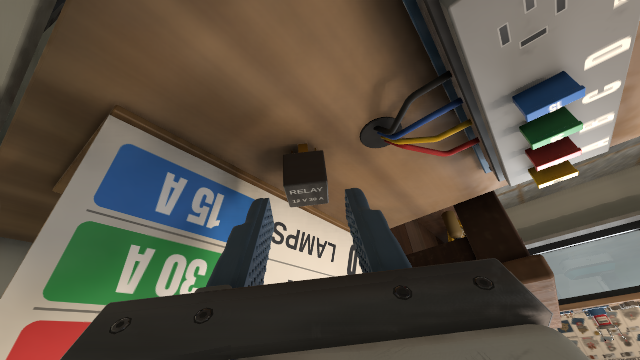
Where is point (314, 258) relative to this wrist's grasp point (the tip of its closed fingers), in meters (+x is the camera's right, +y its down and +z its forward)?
(0.002, 0.055, 0.079)

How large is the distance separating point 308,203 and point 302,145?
3.9cm

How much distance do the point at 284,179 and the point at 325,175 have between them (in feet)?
0.079

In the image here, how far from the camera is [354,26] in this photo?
11.9 cm

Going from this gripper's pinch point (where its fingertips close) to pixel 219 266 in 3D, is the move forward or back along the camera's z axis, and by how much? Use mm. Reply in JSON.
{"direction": "back", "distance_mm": 60}

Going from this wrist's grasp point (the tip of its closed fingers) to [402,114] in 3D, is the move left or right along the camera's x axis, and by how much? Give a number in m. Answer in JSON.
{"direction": "right", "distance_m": 0.051}

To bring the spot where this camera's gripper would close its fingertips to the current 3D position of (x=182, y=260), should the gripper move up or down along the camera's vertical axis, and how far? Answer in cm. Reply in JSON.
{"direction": "down", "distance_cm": 3.1}

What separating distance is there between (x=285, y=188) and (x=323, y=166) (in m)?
0.026

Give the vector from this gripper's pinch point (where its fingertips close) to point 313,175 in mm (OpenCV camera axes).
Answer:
(3, -20, -7)

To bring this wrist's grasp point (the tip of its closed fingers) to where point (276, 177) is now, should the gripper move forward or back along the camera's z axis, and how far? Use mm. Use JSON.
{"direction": "forward", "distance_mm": 42}

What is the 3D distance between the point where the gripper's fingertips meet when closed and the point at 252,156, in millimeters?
55

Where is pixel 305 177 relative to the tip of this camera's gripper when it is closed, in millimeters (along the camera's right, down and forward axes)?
(-2, -18, -8)

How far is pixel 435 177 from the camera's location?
22.6 cm

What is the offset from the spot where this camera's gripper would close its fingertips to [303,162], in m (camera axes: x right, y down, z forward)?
(-0.003, -0.028, -0.001)

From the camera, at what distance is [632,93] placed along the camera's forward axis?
0.551 feet

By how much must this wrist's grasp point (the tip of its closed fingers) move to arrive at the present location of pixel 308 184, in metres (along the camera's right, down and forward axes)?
(0.000, -0.014, -0.010)

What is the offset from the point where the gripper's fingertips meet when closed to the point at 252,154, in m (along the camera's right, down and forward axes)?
(-0.039, -0.034, 0.018)

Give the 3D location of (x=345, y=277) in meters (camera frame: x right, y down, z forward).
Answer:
(0.007, 0.027, 0.074)

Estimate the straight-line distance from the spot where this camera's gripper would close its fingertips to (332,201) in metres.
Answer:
0.082

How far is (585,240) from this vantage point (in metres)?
1.928
